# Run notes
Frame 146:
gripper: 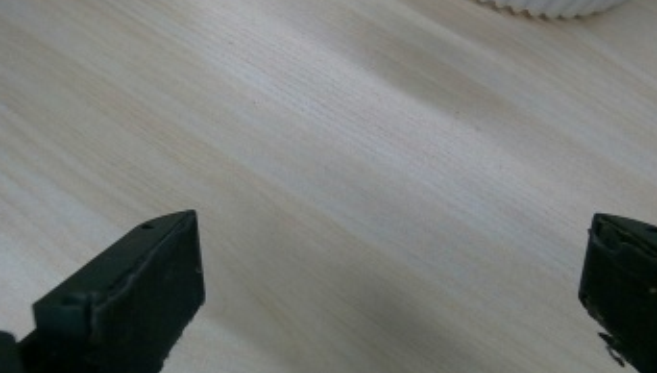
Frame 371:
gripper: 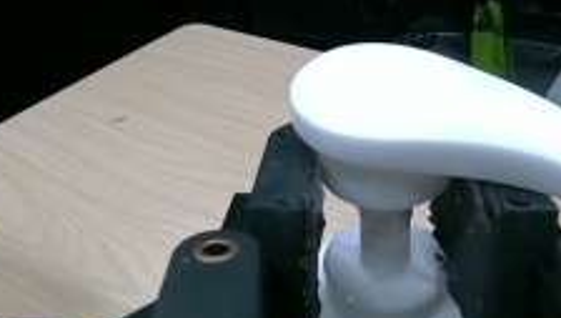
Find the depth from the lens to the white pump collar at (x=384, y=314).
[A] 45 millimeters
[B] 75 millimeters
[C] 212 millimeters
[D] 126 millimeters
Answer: [D] 126 millimeters
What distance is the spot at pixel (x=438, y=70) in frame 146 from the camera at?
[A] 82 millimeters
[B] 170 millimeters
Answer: [B] 170 millimeters
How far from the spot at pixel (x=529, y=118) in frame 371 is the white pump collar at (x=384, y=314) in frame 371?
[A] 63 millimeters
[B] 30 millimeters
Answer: [A] 63 millimeters
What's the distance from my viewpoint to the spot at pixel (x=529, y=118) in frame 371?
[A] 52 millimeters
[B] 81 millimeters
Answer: [B] 81 millimeters
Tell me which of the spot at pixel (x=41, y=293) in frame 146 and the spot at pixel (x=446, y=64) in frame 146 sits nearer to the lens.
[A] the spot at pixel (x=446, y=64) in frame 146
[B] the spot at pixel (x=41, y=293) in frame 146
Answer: [B] the spot at pixel (x=41, y=293) in frame 146
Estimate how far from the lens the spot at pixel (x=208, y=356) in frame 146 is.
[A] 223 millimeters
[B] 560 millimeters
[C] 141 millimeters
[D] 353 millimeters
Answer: [C] 141 millimeters
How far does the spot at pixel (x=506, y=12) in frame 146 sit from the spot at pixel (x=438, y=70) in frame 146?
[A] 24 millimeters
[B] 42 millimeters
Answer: [B] 42 millimeters
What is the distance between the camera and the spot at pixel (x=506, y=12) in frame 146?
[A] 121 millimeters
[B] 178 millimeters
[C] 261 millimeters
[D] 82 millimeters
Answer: [B] 178 millimeters
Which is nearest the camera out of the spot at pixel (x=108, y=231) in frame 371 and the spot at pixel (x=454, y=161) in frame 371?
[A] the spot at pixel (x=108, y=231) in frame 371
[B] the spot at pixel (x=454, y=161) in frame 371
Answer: [B] the spot at pixel (x=454, y=161) in frame 371
